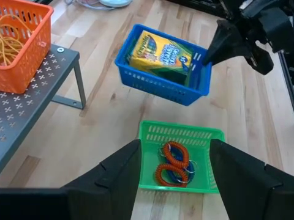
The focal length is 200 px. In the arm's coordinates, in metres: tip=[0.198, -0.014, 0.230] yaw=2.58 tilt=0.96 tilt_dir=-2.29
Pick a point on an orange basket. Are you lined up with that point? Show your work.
Orange basket: at (19, 67)
Spot straight below the gripper: (133, 210)
Offset right in the image: about -0.141 m
Offset up in the image: about 0.105 m
Image right, in the arm's axes = (cos(yaw), sin(yaw)) = (cos(2.58), sin(2.58)) = (-0.846, 0.533)
Image up, in the arm's axes = (-sin(yaw), cos(yaw)) = (-0.533, -0.846)
Move = offset right * image right + offset up * image up = -0.141 * (-0.846, 0.533) + 0.105 * (-0.533, -0.846) = (0.063, -0.164) m
Goal = tip + move = (0.198, -0.014) + (0.063, -0.164) = (0.261, -0.178) m
Length of the move = sqrt(0.063^2 + (-0.164)^2) = 0.176 m
Lined up (within 0.02 m)? 0.176 >= 0.02, so no
